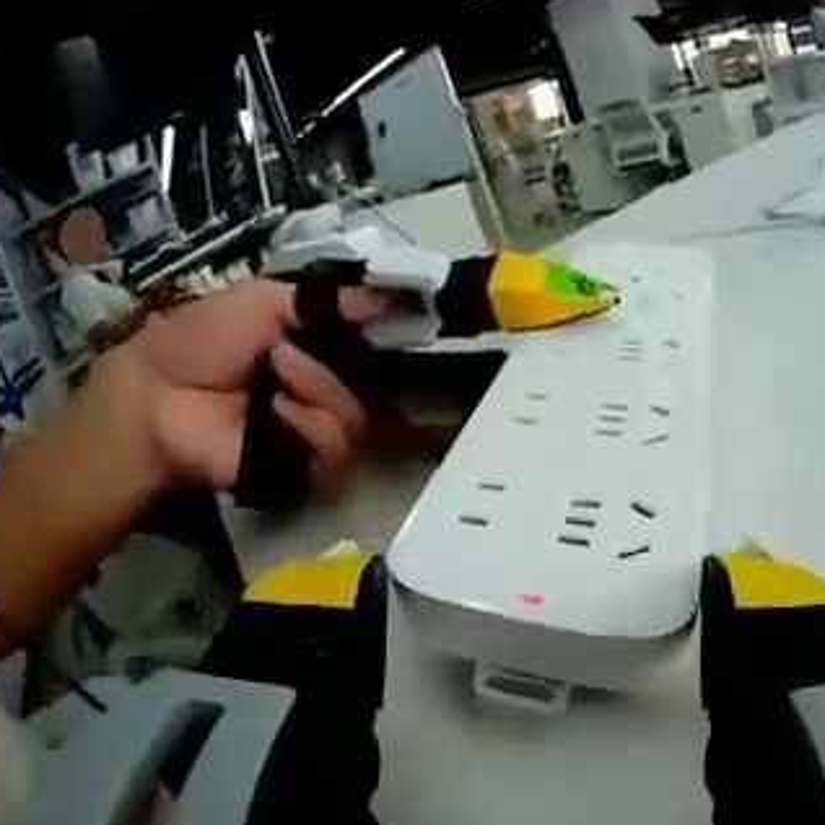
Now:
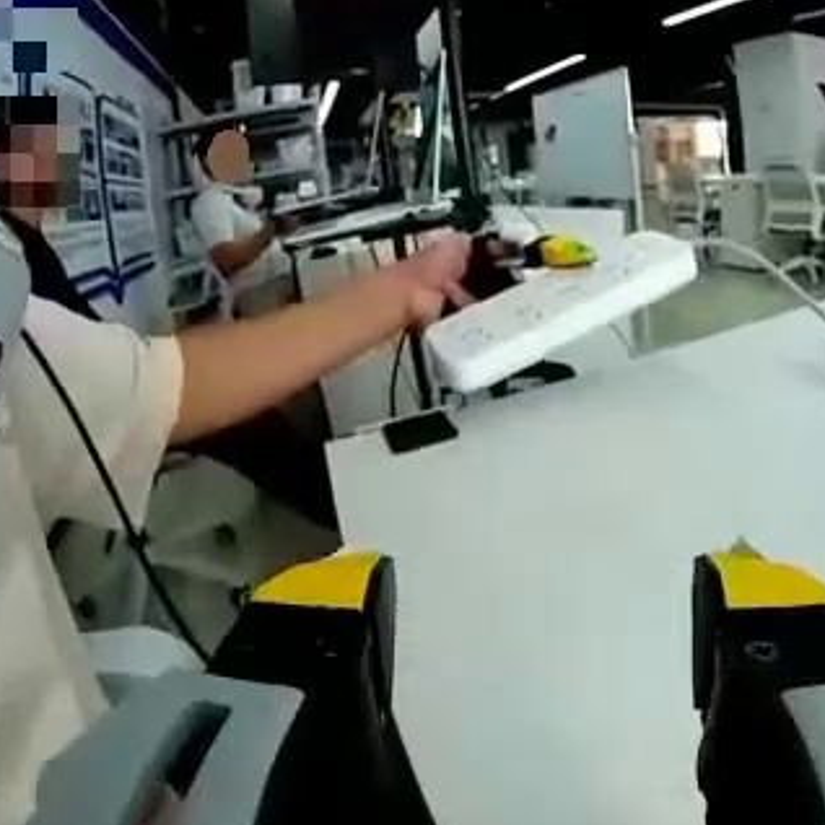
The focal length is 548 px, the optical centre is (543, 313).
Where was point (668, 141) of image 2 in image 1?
[504, 112]
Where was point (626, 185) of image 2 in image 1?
[464, 157]
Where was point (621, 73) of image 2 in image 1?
[433, 51]
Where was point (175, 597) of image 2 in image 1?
hidden
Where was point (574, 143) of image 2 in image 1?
[407, 133]
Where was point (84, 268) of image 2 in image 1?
out of view
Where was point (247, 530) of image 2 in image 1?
[204, 592]
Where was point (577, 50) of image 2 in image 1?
[395, 46]
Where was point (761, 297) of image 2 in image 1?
hidden
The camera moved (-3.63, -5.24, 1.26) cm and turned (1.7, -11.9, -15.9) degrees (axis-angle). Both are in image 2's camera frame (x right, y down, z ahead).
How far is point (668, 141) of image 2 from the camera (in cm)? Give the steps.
In image 1: (504, 112)
Lens distortion: too large to triangulate
Estimated depth ~ 563.5 cm
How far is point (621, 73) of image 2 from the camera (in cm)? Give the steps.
In image 1: (433, 51)
Lens distortion: too large to triangulate
Estimated depth ~ 222.7 cm
